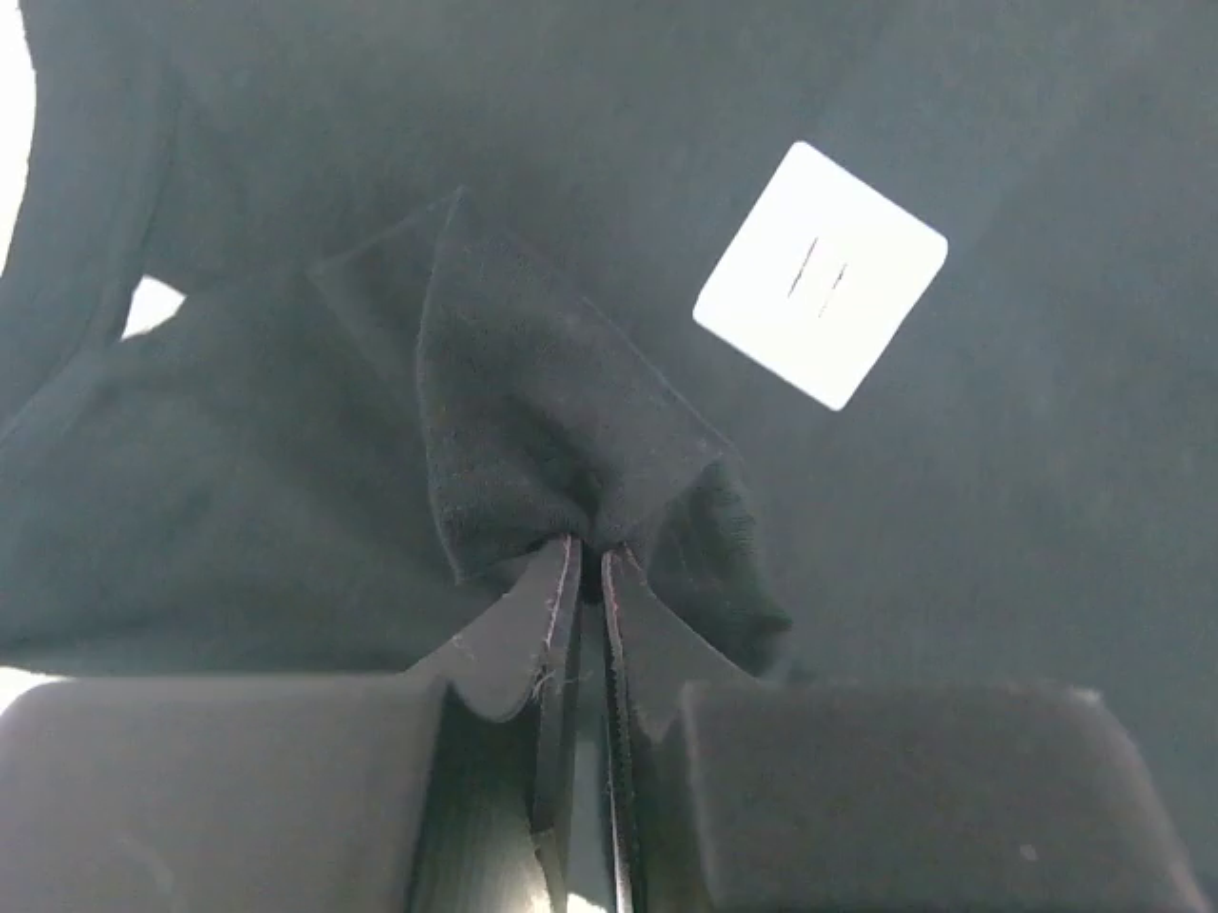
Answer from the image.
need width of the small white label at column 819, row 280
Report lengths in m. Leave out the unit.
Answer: 0.05
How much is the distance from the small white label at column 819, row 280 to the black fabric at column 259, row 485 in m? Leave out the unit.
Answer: 0.16
